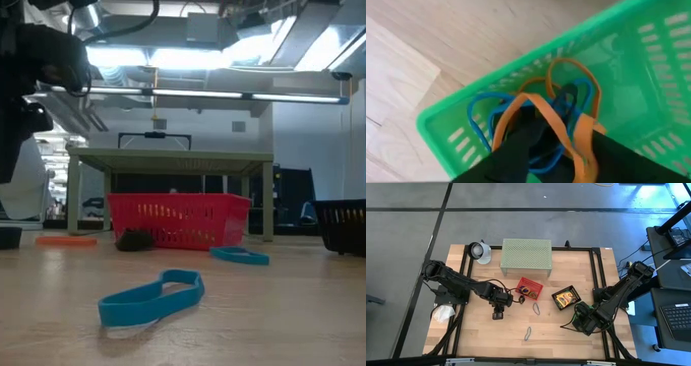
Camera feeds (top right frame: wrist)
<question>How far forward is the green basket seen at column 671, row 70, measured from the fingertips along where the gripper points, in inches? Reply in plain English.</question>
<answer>Along the gripper's pointing direction, the green basket seen at column 671, row 70 lies ahead of the fingertips by 1.5 inches.</answer>
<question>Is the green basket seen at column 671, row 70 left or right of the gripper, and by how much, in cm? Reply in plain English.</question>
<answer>The left-right offset of the green basket seen at column 671, row 70 with respect to the end effector is 7.4 centimetres to the right.</answer>
